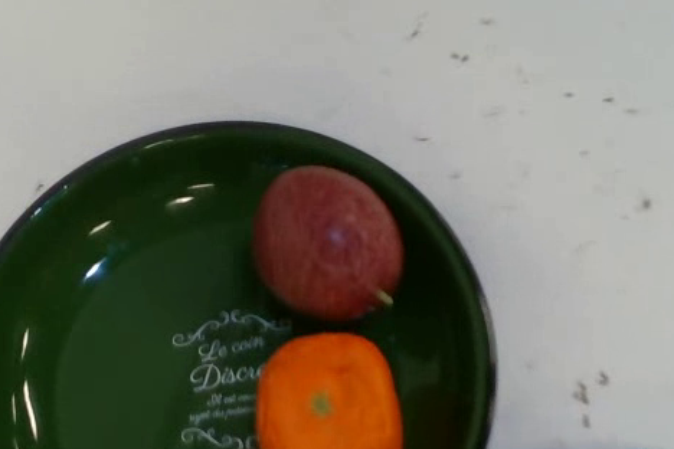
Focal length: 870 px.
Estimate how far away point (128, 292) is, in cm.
40.0
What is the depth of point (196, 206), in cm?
40.8
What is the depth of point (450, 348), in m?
0.36
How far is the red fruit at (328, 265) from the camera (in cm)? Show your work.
True size ≈ 6.1 cm
Endpoints: (328, 169), (328, 320)
Size in the image = 320 - 169 = 151 px
Depth = focal length * true size / size in the image = 870 * 6.1 / 151 = 35.1 cm
